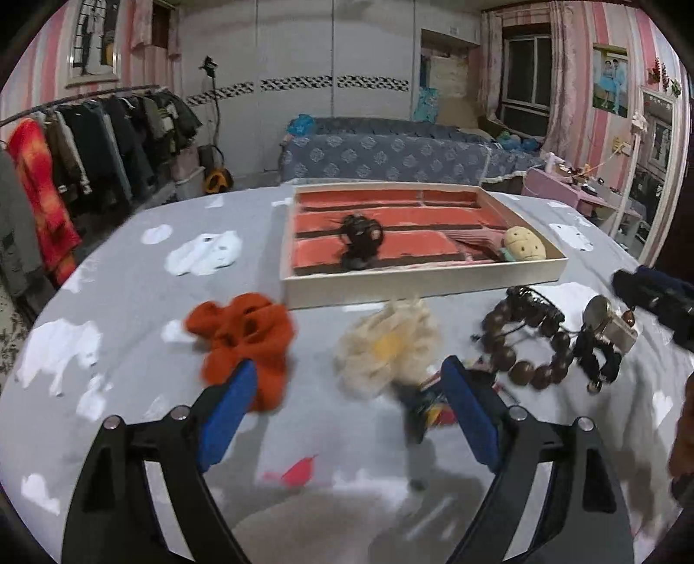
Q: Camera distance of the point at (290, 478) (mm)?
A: Approximately 122 millimetres
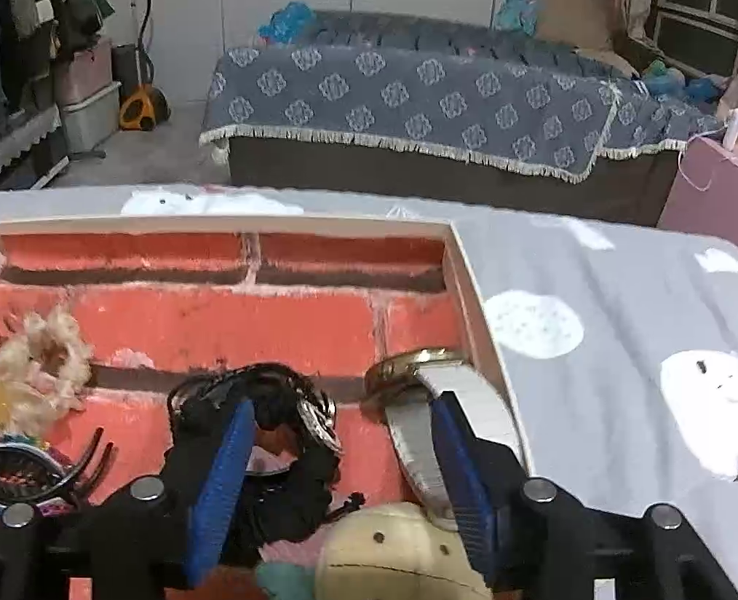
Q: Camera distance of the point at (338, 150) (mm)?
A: Approximately 1299 millimetres
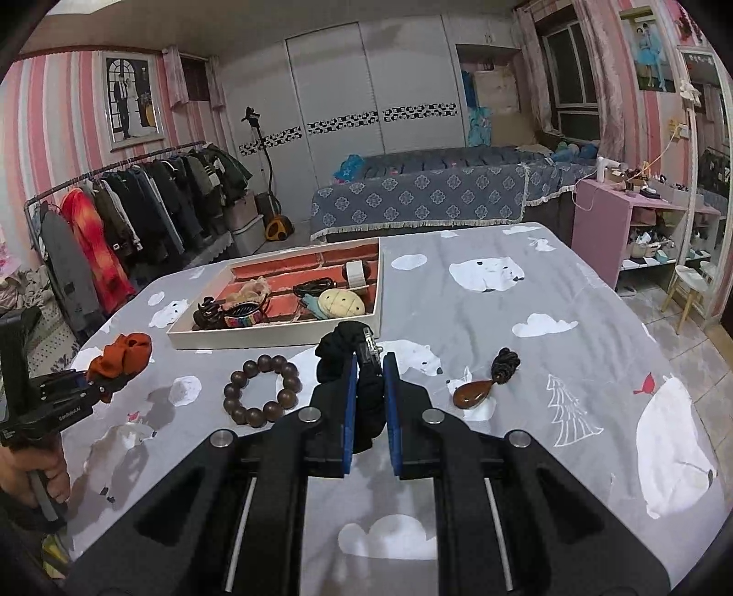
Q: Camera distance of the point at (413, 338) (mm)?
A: Approximately 312 millimetres
